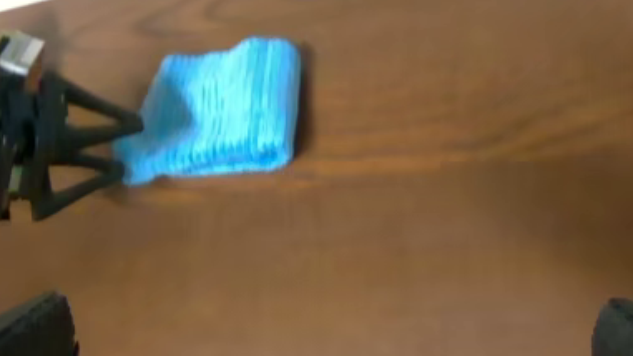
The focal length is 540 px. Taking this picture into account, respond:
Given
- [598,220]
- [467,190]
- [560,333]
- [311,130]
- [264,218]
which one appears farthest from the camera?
[311,130]

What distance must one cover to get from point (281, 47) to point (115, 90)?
8.56 inches

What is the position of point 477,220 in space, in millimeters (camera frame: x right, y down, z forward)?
(115, 30, 383)

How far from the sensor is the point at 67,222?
510 mm

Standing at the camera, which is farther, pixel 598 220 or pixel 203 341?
pixel 203 341

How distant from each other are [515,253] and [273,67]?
0.823 feet

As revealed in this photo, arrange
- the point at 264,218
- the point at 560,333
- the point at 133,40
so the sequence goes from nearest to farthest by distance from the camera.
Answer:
the point at 560,333
the point at 264,218
the point at 133,40

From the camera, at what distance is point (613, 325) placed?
8.9 cm

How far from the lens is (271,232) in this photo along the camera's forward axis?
43.4 centimetres

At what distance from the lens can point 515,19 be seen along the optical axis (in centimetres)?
46.2

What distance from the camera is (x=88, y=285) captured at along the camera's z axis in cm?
46.6

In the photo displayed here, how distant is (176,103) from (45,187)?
0.453 ft

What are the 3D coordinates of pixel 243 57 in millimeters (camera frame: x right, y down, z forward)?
(-66, -110, 485)

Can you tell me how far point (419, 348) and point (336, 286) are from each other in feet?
0.238

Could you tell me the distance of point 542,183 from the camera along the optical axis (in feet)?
1.251

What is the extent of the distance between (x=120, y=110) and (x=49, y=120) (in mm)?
56

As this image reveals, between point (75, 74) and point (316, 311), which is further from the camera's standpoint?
point (75, 74)

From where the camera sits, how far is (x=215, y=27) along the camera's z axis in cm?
58.7

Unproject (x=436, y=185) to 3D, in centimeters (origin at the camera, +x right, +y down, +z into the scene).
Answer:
(9.1, 0.5, 40.8)

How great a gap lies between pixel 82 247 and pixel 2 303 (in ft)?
0.274

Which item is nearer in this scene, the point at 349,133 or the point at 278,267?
the point at 278,267

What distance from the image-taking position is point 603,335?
3.62 inches

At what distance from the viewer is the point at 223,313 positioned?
0.412m
